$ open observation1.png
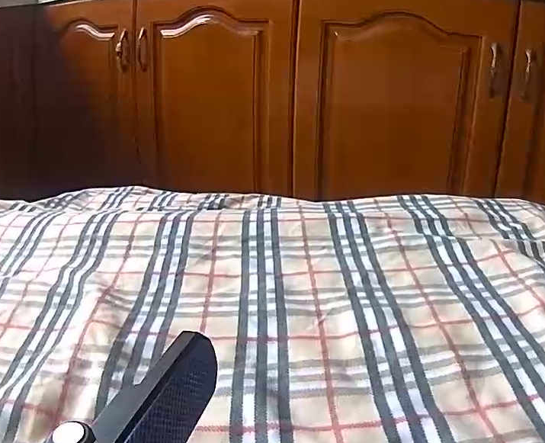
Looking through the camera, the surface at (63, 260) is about 401 mm away.
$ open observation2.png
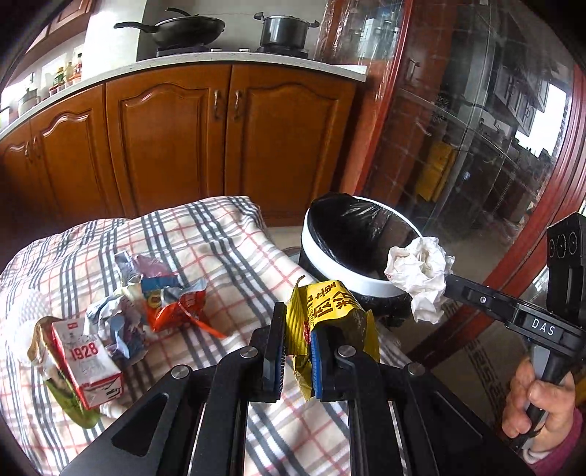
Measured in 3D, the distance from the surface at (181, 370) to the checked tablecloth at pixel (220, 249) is 232 mm.
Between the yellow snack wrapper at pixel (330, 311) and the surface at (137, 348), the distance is 167 mm.
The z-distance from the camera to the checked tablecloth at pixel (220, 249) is 286 mm.
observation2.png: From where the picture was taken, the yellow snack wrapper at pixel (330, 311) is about 102 mm away.
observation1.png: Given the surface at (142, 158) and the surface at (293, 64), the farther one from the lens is the surface at (142, 158).
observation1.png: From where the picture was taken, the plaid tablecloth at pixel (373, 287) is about 347 mm away.
